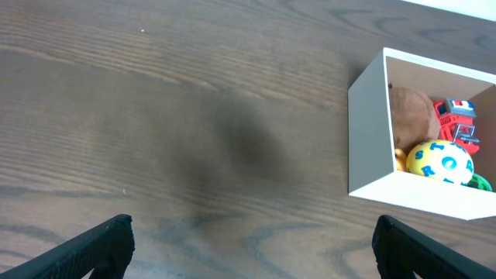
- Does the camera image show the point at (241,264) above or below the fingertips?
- Below.
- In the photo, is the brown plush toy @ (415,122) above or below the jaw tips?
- Above.
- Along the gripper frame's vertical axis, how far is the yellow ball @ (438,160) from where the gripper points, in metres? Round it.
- 0.07 m down.
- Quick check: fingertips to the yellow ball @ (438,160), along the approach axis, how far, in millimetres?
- 173 mm.
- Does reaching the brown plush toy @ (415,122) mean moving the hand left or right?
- Right.
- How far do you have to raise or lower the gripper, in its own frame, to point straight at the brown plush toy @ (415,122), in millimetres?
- 49 mm down.
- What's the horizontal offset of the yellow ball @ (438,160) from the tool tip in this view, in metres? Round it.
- 0.21 m right.
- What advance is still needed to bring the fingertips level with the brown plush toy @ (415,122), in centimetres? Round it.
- 23 cm.
